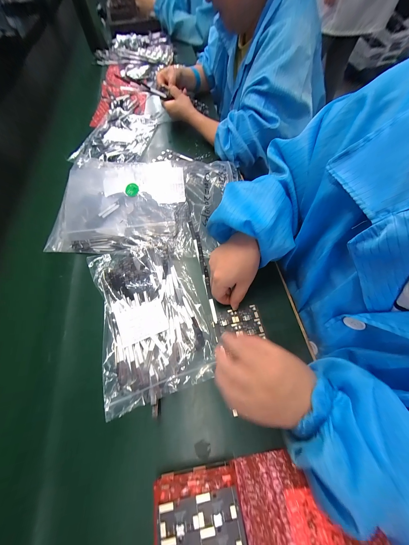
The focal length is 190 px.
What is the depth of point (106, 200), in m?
0.332
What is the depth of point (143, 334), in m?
0.280
